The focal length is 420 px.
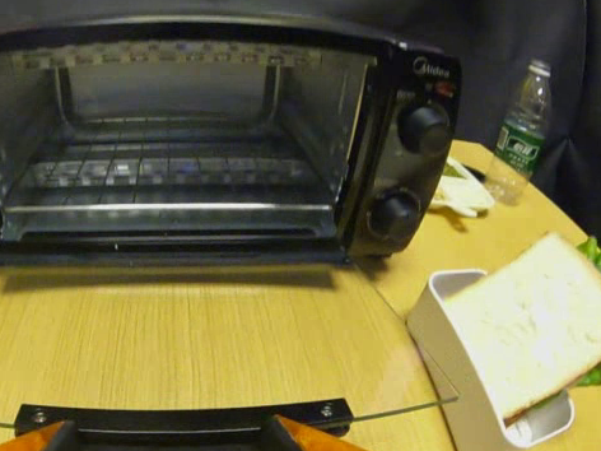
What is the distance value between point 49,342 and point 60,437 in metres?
0.113

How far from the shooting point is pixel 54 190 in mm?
256

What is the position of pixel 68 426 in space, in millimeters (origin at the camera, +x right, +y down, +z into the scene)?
(-80, 84, 113)

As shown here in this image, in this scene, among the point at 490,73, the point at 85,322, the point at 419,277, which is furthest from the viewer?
the point at 490,73

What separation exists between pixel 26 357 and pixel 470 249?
14.48 inches

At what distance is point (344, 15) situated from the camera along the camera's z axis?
22.21 inches

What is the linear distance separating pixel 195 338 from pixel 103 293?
0.072m

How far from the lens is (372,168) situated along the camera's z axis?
0.802 feet

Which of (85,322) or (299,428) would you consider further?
(85,322)

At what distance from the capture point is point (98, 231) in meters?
0.241

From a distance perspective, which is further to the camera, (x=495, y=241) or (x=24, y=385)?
(x=495, y=241)

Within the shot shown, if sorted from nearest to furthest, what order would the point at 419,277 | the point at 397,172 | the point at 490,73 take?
the point at 397,172 → the point at 419,277 → the point at 490,73

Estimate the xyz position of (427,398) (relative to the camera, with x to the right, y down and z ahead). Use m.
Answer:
(0.083, 0.110, 0.216)

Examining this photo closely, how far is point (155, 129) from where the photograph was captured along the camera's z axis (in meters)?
0.374

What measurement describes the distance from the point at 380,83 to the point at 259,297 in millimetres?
169

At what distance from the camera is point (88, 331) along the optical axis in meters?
0.207

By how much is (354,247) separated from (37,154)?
26.2 cm

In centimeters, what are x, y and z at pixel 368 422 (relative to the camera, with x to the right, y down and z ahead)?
(4.5, 11.7, 19.7)

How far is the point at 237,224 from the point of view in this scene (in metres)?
0.279

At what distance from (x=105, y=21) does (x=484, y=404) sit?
0.281 metres

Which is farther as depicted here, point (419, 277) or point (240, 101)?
point (240, 101)

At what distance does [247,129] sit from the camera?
0.400m

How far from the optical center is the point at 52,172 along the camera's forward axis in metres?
0.271
